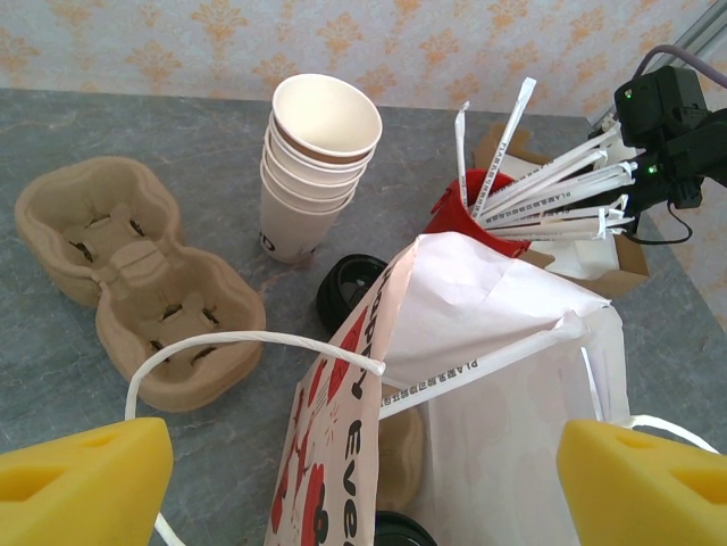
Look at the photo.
nearer of the spot at (x=367, y=32) and the spot at (x=454, y=463) ... The spot at (x=454, y=463).
the spot at (x=69, y=100) depth value ... 50 cm.
the spot at (x=409, y=226) depth ... 56 cm.
camera range to the spot at (x=290, y=245) ... 44 cm.
distance from the spot at (x=367, y=32) to the spot at (x=341, y=101) ... 24 cm.
the spot at (x=341, y=101) depth (from camera) ... 37 cm.
